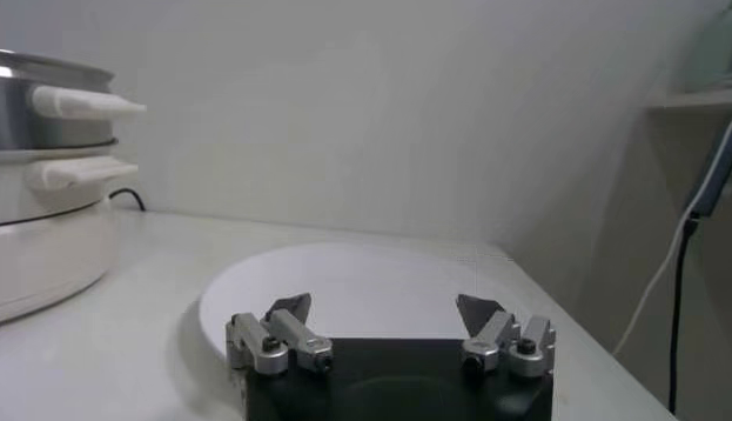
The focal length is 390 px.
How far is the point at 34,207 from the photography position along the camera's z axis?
0.321m

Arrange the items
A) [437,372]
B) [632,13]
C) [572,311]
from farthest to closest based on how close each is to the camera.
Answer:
[572,311] → [632,13] → [437,372]

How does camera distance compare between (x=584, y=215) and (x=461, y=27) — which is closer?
(x=461, y=27)

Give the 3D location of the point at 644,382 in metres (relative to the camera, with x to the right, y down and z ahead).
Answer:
(0.552, 0.341, 0.760)

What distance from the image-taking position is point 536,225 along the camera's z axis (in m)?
0.704

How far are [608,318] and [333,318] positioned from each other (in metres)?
0.640

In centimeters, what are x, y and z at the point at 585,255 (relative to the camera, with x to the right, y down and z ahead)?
(40.9, 8.4, 71.8)

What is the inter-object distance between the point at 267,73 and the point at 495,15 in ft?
1.232

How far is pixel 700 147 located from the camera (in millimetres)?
663

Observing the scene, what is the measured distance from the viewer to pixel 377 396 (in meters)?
0.127

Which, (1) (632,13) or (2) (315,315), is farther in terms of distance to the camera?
(1) (632,13)

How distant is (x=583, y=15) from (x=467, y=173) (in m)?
0.302

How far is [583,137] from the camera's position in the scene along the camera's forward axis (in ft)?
2.172

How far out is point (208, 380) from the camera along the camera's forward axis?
28.1cm

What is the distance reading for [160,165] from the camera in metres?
0.680

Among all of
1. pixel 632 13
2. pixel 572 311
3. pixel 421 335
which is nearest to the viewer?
pixel 421 335

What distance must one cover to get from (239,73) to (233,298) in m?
0.421

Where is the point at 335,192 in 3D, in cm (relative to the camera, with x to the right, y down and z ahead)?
(-5.4, -3.2, 69.0)

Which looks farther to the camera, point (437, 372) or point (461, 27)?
point (461, 27)

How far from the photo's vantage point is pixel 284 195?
27.23 inches

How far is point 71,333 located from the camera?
1.055ft

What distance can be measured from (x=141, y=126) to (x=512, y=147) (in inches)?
25.03

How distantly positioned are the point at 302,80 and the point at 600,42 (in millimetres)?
486
